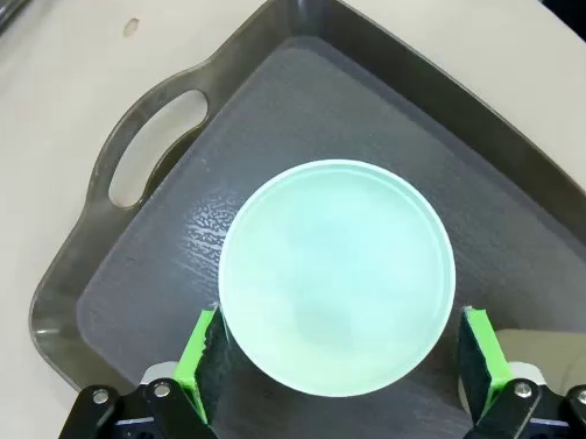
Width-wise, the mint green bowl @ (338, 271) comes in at 11.1cm.
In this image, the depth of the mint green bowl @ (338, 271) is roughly 20.4cm.
